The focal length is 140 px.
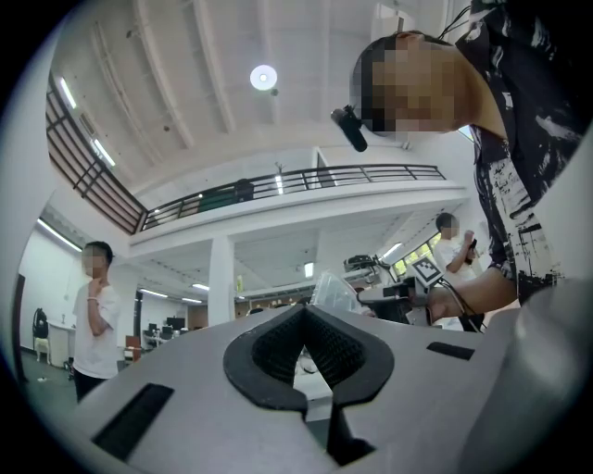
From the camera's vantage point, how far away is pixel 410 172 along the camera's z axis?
282.2 centimetres

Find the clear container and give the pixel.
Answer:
(334,288)

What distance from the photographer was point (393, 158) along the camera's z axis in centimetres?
340.7

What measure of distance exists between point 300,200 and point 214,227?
4.523 feet

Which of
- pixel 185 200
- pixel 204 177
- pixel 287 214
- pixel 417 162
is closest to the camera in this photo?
pixel 287 214

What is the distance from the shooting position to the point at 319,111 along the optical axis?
3.699 meters

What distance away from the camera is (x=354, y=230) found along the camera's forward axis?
9.874 feet

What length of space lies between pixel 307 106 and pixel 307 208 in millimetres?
4048

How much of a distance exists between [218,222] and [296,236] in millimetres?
1494

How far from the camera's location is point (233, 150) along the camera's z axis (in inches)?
136.18

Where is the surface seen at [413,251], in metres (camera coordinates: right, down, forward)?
(5.118, 0.713, 5.244)

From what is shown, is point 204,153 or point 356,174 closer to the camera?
point 356,174

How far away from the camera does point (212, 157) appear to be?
336.2 cm

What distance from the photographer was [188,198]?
2.647m

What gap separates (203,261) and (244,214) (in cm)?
206.2

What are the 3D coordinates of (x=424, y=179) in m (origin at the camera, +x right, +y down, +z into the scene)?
(3.286, -1.489, 2.793)

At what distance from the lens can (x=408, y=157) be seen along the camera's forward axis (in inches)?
136.26

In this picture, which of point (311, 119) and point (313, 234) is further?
point (311, 119)
